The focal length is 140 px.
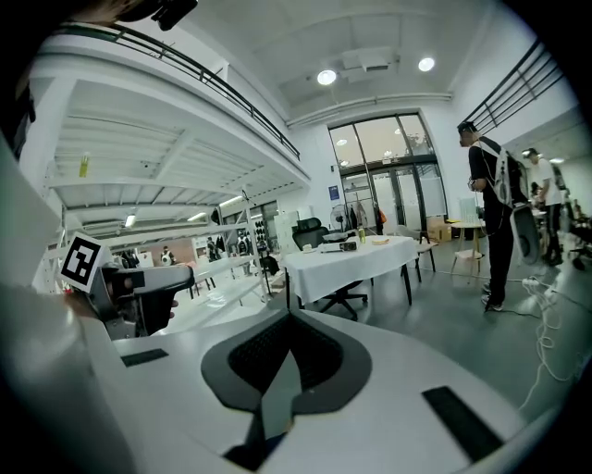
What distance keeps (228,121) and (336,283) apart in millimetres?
2223

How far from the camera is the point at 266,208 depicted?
5574 millimetres

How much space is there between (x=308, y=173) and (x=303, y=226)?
3241 millimetres

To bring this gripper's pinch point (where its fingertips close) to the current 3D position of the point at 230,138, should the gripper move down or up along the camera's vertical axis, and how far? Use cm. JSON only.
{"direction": "up", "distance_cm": 144.9}

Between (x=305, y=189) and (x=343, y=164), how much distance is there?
5.229ft

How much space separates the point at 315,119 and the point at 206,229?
5.063 m

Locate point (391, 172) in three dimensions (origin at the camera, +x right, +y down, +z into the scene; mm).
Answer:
(3255, -2233, 3762)

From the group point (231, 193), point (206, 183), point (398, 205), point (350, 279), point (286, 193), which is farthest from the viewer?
point (286, 193)

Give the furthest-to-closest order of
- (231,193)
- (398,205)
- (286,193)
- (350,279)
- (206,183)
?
(286,193)
(398,205)
(206,183)
(231,193)
(350,279)

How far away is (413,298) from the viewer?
1218 mm

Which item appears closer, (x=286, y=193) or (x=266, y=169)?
(x=266, y=169)

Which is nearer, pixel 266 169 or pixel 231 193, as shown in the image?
pixel 231 193

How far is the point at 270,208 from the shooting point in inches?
216.76

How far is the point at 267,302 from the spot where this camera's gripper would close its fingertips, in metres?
2.018

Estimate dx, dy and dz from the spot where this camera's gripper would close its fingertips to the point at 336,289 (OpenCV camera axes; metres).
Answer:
(0.309, 0.286, 0.810)

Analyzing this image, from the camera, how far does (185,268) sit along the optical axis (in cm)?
15.6

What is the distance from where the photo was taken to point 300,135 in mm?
4461

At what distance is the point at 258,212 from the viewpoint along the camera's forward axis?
576.0 centimetres

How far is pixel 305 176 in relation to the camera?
422.8cm

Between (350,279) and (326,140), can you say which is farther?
(326,140)

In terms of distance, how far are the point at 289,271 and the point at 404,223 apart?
459.4 cm

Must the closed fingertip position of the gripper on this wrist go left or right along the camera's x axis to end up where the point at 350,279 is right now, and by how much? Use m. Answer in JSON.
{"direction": "right", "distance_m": 0.417}

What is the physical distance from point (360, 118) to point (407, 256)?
5.364m

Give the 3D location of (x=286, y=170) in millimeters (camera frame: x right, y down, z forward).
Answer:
(-151, -1647, 3091)

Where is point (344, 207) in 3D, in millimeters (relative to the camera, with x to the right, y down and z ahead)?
(1595, -1006, 4083)

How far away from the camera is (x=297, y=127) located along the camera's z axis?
439.3cm

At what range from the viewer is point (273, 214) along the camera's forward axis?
5481 mm
